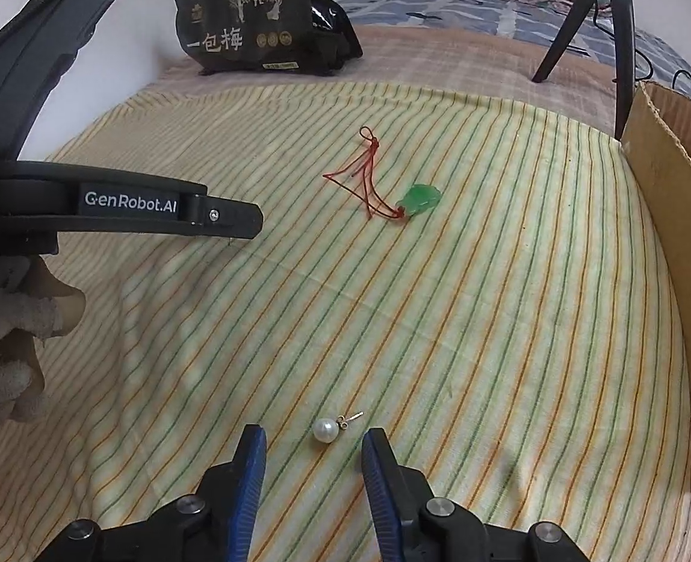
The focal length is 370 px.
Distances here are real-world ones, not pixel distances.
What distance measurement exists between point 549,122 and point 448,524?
28.0 cm

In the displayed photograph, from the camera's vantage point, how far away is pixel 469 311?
0.149 m

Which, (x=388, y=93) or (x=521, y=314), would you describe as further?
(x=388, y=93)

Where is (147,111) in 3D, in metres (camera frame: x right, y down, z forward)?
(-0.226, -0.213, 0.364)

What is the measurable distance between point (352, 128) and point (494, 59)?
0.233m

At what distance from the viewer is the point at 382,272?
16.7 centimetres

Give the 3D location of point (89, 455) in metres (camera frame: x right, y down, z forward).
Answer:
(-0.119, 0.078, 0.129)

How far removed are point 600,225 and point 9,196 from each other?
0.249 meters

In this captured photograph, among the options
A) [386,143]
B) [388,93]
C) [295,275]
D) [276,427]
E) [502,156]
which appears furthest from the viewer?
[388,93]

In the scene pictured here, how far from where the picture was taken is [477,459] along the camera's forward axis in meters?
0.113

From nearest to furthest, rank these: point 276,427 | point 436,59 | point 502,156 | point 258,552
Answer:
point 258,552 < point 276,427 < point 502,156 < point 436,59

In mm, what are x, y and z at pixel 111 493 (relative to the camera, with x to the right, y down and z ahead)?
(-101, 89, 117)

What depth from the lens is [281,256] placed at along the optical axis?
0.599 ft

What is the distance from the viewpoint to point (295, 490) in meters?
0.114

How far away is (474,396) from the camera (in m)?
0.127

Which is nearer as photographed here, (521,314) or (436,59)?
(521,314)

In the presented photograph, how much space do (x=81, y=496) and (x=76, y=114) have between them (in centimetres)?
48.8

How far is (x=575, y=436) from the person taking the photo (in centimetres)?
11.1

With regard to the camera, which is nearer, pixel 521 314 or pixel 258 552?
pixel 258 552

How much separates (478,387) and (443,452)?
0.028 meters

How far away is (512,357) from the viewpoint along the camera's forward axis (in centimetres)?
13.4

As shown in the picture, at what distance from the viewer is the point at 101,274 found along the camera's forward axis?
0.202 metres

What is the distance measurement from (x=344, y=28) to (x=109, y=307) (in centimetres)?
34.5
